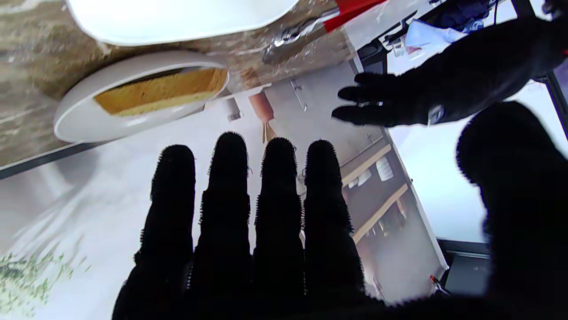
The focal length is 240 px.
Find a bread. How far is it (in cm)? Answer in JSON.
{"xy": [172, 90], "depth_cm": 32.7}
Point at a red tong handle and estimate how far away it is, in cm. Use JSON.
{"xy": [348, 12], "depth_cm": 42.2}
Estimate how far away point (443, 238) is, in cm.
226.3
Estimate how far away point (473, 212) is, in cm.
191.8
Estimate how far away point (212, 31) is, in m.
0.193
